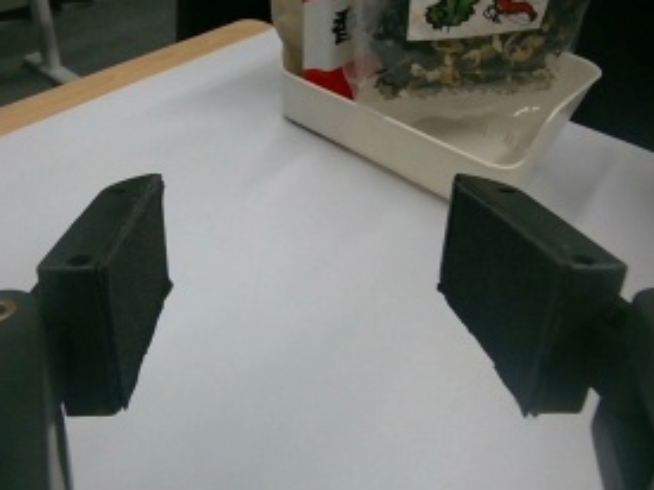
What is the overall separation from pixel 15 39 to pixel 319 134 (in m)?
2.009

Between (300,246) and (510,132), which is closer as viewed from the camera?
(300,246)

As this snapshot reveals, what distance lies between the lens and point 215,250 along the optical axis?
1.132 feet

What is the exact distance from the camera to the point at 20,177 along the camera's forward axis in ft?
1.206

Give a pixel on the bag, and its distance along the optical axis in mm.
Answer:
[448, 13], 373 mm

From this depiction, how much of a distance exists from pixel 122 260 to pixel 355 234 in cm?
30.5

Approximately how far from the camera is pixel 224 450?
248mm

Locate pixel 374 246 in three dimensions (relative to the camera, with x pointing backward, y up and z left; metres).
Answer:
(-0.373, -0.001, -0.032)

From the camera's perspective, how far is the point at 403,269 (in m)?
0.361

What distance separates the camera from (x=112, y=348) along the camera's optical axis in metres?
0.076

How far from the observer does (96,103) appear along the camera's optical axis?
17.94 inches

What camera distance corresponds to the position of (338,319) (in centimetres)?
32.0

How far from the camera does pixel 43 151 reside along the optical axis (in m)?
0.394

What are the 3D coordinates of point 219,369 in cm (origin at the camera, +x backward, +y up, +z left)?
(-28.0, -6.9, 5.9)

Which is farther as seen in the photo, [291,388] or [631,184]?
[631,184]

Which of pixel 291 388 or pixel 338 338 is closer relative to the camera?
pixel 291 388

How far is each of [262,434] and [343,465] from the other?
4.2cm

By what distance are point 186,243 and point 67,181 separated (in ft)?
0.373
